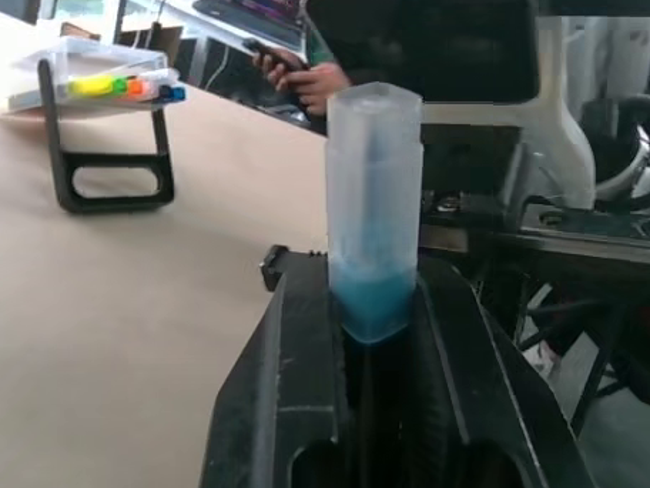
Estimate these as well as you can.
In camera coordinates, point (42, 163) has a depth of 0.36 metres.
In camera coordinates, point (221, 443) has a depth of 0.06 metres.
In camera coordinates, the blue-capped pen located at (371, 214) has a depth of 0.07 metres.
